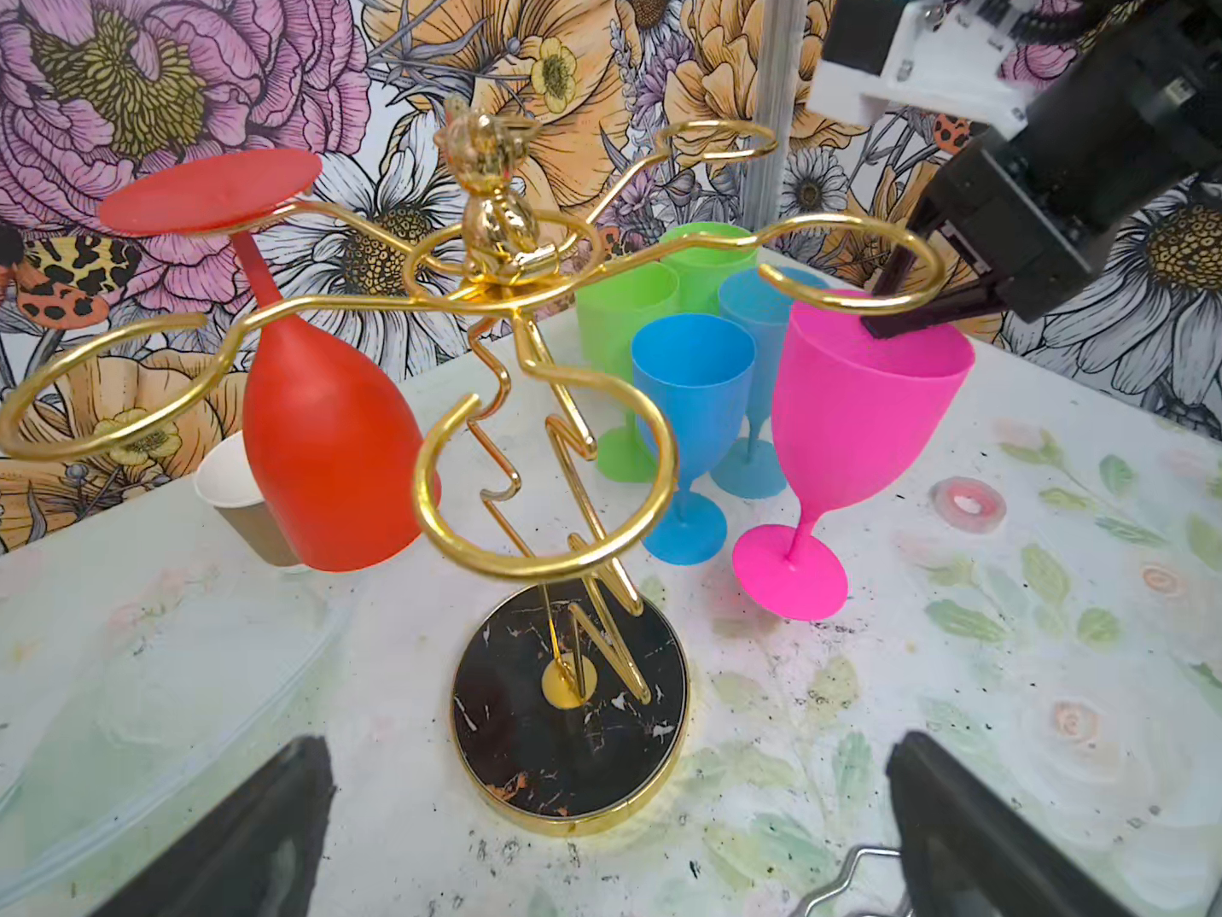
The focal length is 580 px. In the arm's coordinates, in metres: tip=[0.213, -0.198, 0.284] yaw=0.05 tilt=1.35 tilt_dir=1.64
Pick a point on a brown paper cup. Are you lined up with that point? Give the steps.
Brown paper cup: at (225, 485)
Going straight down, the gripper lands: below the picture
Offset right in the picture: about -0.293 m
Offset up in the picture: about 0.276 m
Picture right, in the arm's axes = (cos(yaw), sin(yaw)) = (cos(0.05), sin(0.05)) = (0.999, 0.050)
Picture up, in the arm's axes = (-sin(yaw), cos(yaw)) = (-0.050, 0.999)
Move = offset right * picture right + offset up * picture up = -0.293 * (0.999, 0.050) + 0.276 * (-0.050, 0.999) = (-0.307, 0.261) m
Goal = tip + move = (0.213, -0.198) + (-0.307, 0.261) = (-0.094, 0.063) m
Length of the move = sqrt((-0.307)^2 + 0.261^2) = 0.403 m
Lined up (within 0.02 m)? 0.403 >= 0.02, so no
